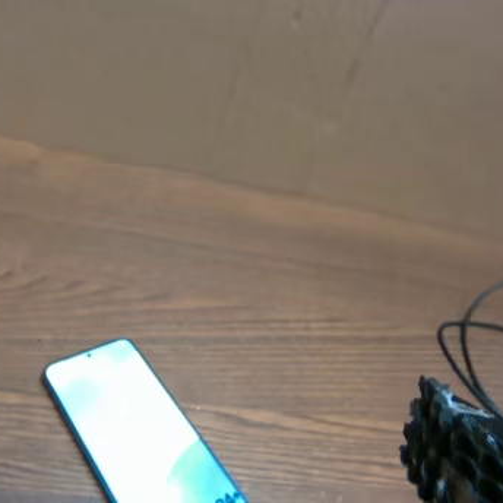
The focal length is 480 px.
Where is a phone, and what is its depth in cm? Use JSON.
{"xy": [155, 465], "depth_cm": 31.0}
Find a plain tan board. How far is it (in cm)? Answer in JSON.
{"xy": [493, 139], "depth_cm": 69.1}
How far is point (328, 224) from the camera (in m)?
0.661
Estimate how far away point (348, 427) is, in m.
0.387
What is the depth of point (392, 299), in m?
0.556
